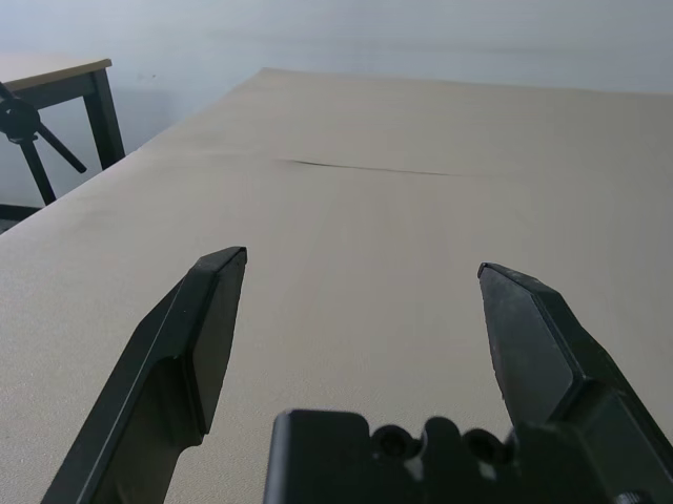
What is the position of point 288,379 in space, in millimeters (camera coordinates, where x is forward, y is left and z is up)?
(200, 23, -61)

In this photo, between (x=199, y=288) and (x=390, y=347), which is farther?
(x=390, y=347)

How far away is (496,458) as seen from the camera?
0.061m

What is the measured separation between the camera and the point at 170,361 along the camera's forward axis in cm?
7.5

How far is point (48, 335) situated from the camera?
0.232 m

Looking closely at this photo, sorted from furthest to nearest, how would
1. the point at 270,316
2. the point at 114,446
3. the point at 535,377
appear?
the point at 270,316 → the point at 535,377 → the point at 114,446

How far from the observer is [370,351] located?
216 mm

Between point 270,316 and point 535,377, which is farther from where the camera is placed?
point 270,316

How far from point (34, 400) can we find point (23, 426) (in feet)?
0.049

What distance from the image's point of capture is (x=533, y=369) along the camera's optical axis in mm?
88

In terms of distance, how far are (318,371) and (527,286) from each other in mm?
130

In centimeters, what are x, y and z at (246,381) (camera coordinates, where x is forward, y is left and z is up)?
(20.1, 4.3, -6.2)

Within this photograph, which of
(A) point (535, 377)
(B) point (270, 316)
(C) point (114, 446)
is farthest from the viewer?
(B) point (270, 316)

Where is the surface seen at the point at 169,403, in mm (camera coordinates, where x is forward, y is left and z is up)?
(77, 31, -28)

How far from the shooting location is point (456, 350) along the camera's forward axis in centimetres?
21.5

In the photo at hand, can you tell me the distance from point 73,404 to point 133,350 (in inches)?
6.00

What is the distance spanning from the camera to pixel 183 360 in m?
0.075

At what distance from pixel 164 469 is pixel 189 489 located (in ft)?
0.312

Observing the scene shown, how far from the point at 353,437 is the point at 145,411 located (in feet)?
0.116

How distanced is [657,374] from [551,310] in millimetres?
158

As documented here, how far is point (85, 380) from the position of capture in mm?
203

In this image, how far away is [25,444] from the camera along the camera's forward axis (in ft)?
0.570

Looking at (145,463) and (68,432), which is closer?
(145,463)
